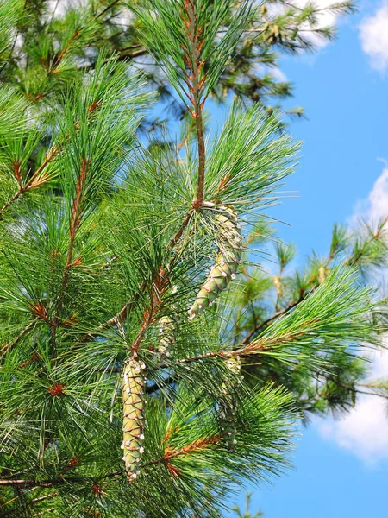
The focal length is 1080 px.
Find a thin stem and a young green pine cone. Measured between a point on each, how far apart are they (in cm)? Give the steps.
Thin stem: pixel (70, 251), depth ≈ 127.9 cm
Young green pine cone: pixel (133, 415), depth ≈ 118.9 cm
Gap across the image ≈ 19.7 cm
Depth gap = 127.9 - 118.9 = 9.0 cm
Total distance = √(gap across the image² + depth gap²) = √(19.7² + 9.0²) = 21.7 cm
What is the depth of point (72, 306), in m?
1.355
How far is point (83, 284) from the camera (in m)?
1.306
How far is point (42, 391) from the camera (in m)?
1.300
